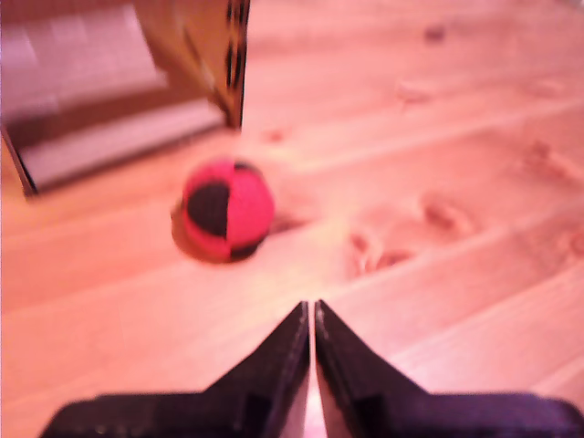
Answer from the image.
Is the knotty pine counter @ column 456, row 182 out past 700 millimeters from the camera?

no

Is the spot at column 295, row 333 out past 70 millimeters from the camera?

yes

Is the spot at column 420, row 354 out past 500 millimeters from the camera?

no

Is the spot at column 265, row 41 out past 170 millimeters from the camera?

yes

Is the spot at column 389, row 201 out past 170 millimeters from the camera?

yes

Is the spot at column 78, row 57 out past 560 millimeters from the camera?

no

